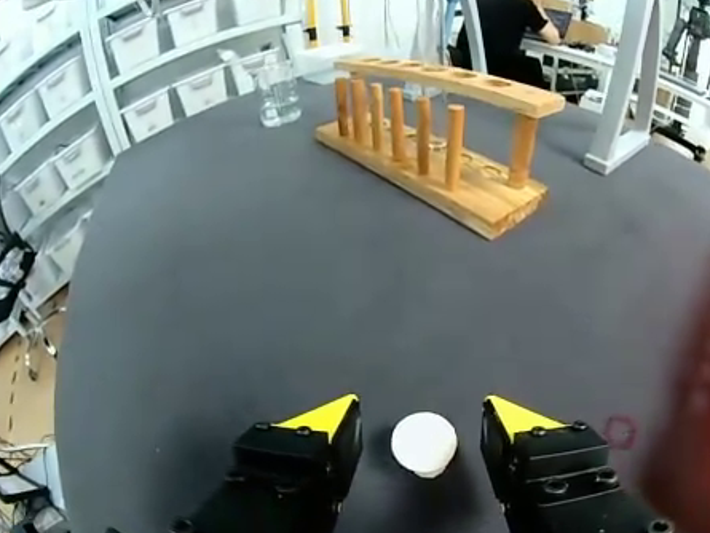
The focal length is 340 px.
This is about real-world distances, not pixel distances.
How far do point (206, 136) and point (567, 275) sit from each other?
52.0cm

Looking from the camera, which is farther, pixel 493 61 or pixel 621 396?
pixel 493 61

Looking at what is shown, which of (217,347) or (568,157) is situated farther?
(568,157)

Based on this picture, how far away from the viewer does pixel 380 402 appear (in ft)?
0.448

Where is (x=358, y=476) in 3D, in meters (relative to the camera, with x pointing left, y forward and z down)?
(0.002, 0.114, 0.082)

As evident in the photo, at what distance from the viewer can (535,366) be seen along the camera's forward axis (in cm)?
13.2

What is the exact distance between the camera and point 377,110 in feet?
0.860

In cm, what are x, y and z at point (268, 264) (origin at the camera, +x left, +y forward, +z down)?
(5.7, 21.7, -0.2)

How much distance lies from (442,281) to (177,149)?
1.581ft

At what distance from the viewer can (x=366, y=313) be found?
0.173m

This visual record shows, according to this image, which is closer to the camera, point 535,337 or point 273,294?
point 535,337

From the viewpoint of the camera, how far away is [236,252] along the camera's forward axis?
0.232m

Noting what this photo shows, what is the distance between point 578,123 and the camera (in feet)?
1.102

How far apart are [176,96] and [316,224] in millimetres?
1847

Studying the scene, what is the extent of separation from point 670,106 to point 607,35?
3.829ft

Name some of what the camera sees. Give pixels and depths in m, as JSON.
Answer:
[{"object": "white stopper", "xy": [425, 444], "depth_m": 0.096}]

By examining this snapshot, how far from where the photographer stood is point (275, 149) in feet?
1.191

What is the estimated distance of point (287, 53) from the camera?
195.1 centimetres
